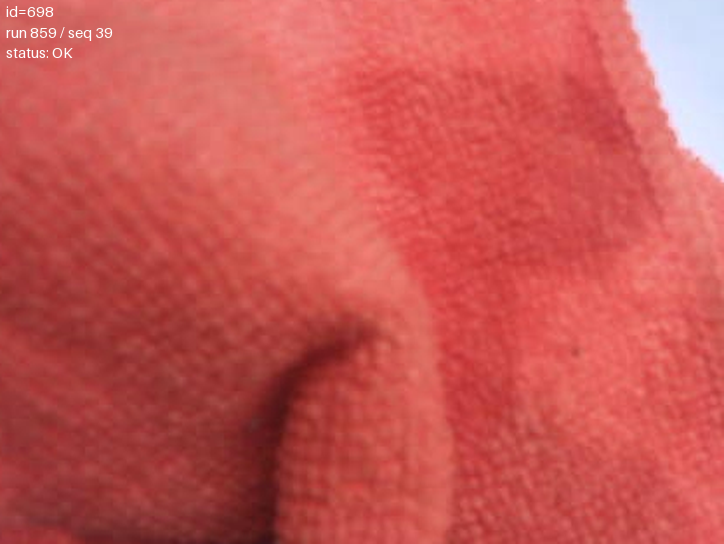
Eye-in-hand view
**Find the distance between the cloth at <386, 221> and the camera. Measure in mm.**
around 106 millimeters

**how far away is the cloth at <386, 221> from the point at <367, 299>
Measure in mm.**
around 18 millimeters

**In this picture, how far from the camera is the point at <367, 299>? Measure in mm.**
around 91 millimeters

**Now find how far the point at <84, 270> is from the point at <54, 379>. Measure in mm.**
around 14 millimeters

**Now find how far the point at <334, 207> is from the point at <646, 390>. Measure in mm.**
around 46 millimeters

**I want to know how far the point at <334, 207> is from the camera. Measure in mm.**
around 94 millimeters

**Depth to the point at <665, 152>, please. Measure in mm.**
around 109 millimeters

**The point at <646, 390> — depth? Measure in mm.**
around 99 millimeters

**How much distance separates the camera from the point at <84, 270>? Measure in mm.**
around 84 millimeters

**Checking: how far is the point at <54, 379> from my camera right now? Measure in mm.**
around 90 millimeters

